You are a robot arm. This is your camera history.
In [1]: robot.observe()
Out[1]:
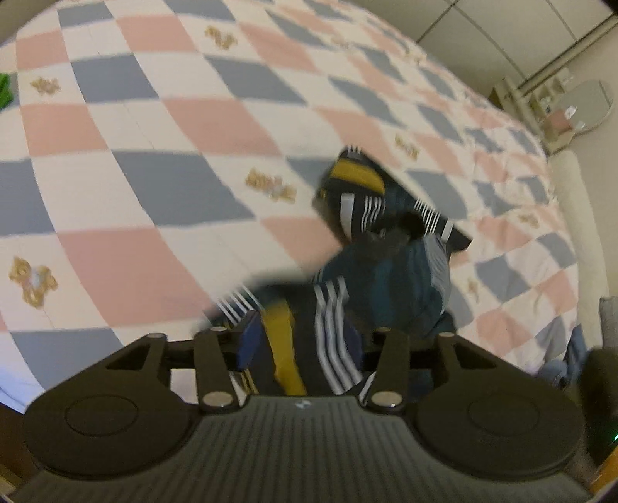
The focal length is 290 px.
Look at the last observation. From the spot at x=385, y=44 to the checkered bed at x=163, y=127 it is 822 mm.
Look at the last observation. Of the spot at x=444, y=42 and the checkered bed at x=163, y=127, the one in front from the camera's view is the checkered bed at x=163, y=127.
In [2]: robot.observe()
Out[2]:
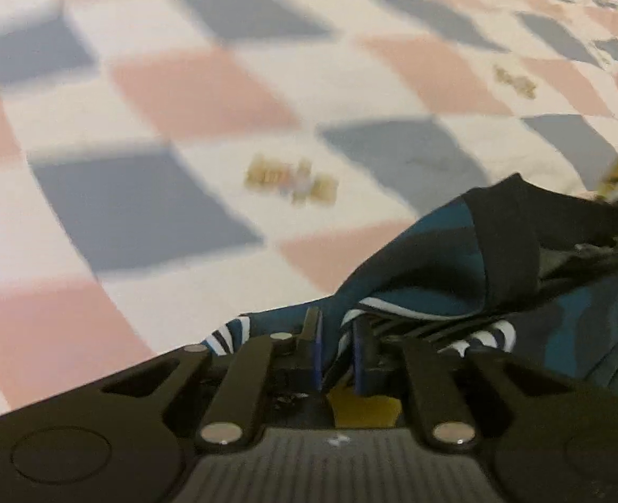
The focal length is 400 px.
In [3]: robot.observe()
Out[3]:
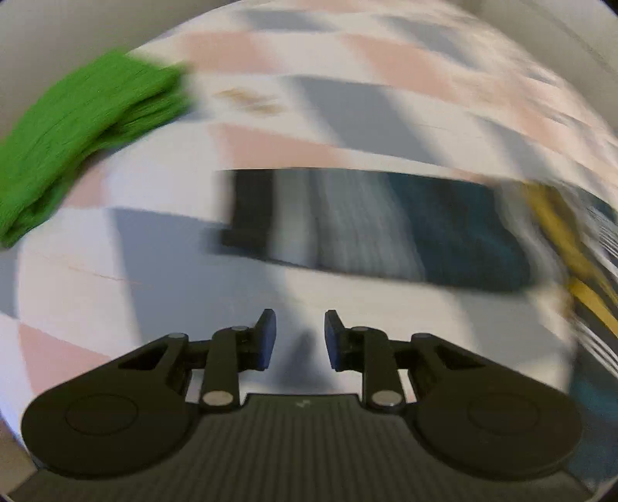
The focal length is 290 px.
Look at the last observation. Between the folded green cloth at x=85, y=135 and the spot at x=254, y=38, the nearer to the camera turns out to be the folded green cloth at x=85, y=135.
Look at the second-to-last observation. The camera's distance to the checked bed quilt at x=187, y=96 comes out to 357 mm.
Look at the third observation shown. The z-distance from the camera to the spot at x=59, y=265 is 175 mm.
